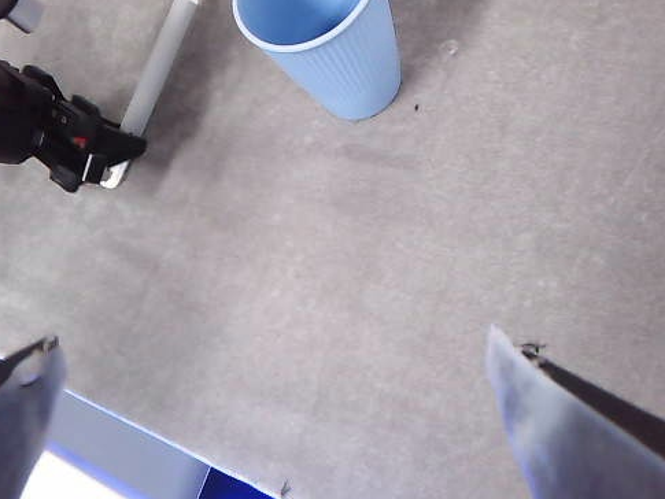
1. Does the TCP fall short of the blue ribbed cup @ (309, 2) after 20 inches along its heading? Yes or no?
no
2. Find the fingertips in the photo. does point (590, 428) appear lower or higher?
lower
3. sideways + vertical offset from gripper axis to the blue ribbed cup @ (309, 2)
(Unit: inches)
right: 0.7, then up: 2.7
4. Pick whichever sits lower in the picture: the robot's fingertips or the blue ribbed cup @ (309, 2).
the robot's fingertips
